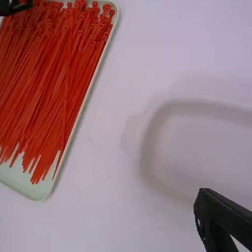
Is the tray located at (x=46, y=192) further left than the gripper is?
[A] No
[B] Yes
B
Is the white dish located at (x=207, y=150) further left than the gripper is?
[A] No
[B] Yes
A
